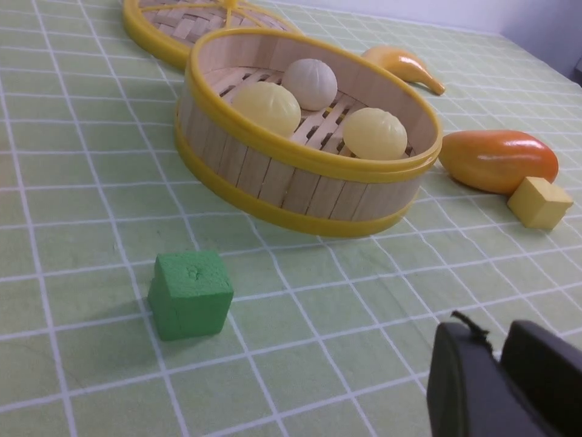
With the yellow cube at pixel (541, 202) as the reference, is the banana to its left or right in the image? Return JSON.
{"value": "left"}
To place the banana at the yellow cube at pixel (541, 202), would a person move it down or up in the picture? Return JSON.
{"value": "down"}
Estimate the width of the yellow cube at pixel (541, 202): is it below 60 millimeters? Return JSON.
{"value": true}
